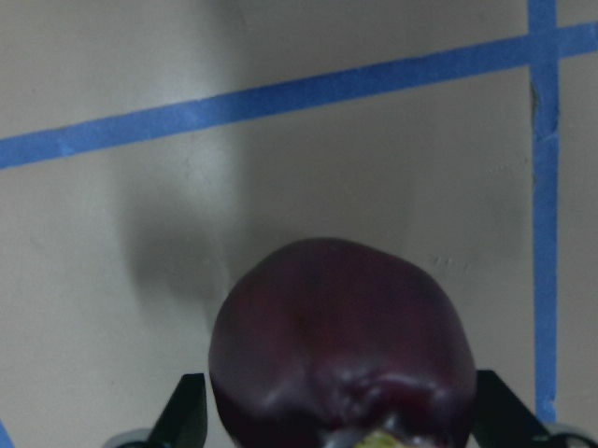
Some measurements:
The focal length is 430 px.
Q: Find the distance between the apple seen at column 341, row 346 and the camera. (Unit: centimetres) Round it. Reply in plain English.
A: It's about 12 cm away.
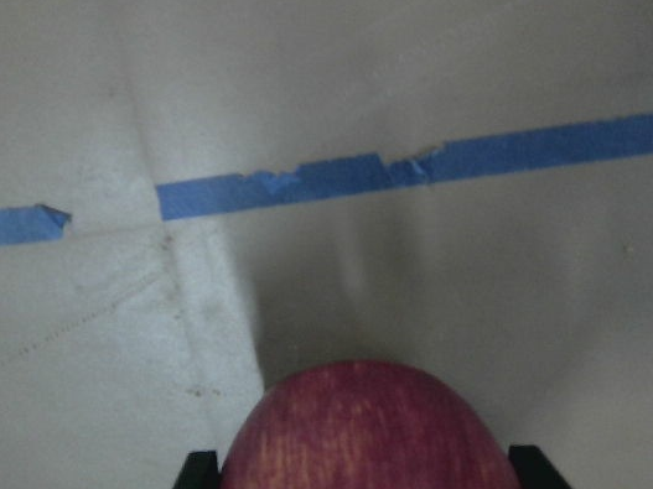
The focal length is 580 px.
Q: Find the distance between the surface at column 604, row 378 and the camera. (Unit: centimetres) Round it. Reply in plain English.
A: It's about 16 cm away.
